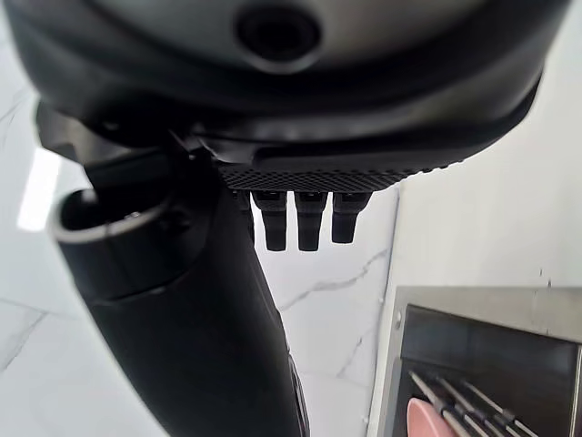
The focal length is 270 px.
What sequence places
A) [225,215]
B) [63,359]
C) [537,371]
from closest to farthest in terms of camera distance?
1. [225,215]
2. [537,371]
3. [63,359]

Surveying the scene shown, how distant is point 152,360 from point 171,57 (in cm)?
5.4

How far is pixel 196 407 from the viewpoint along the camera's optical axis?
0.197 feet

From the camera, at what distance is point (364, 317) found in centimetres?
51.0

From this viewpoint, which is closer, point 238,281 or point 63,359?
point 238,281

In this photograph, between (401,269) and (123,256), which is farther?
(401,269)

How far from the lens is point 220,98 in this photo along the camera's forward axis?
0.045 meters

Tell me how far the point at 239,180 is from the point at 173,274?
44 mm

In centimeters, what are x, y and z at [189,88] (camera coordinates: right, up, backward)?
(-1.6, 2.2, -4.4)

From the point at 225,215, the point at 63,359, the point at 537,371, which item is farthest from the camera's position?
the point at 63,359

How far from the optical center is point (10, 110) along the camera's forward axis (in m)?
0.472

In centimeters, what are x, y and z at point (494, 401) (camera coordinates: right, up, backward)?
(12.8, -10.8, -17.0)

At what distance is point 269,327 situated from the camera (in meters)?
0.070

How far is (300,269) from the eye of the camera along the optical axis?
0.537 metres

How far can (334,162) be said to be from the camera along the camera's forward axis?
60mm

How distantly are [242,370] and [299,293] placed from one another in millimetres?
481

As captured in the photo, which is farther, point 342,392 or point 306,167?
point 342,392

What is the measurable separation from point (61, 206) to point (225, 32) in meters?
0.043

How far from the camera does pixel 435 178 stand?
13.70 inches

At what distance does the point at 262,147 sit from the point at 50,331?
0.575 metres

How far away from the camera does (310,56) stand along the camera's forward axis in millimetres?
40

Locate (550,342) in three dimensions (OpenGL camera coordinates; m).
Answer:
(0.126, -0.055, -0.131)

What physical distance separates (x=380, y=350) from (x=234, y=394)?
50.9 centimetres
